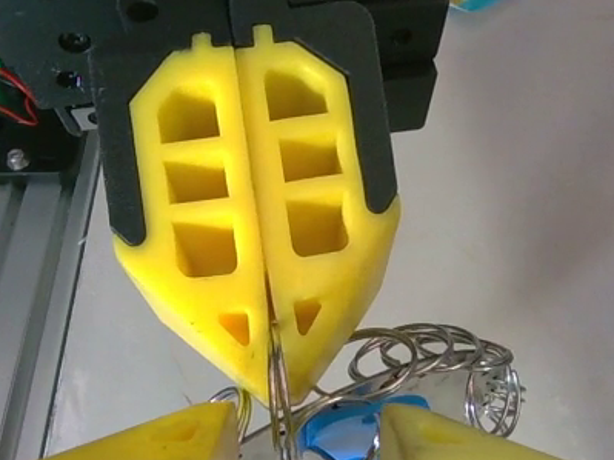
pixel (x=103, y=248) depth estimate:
34.8 centimeters.
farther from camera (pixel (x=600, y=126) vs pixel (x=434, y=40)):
Pixel (x=600, y=126).
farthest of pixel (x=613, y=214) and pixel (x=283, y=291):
Pixel (x=613, y=214).
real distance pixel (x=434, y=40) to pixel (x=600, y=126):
33.6 centimeters.
